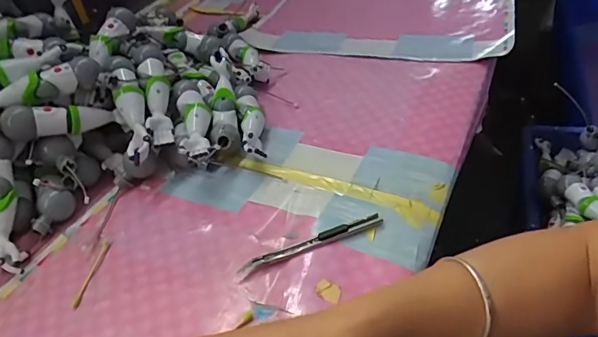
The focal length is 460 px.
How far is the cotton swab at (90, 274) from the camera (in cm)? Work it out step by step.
Edges: (108, 240), (73, 309)
Actual size parallel to the image plane ≈ 7.2 cm
Size in pixels = sqrt((108 - 73)^2 + (309 - 240)^2) = 77 px
Depth = focal length * actual size / size in pixels = 460 * 7.2 / 77 = 43.0 cm
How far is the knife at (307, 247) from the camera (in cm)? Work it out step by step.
Edges: (236, 274), (378, 216)
Actual size parallel to the image plane ≈ 13.9 cm
Size in pixels = sqrt((378 - 236)^2 + (274 - 216)^2) = 153 px
Depth = focal length * actual size / size in pixels = 460 * 13.9 / 153 = 41.8 cm
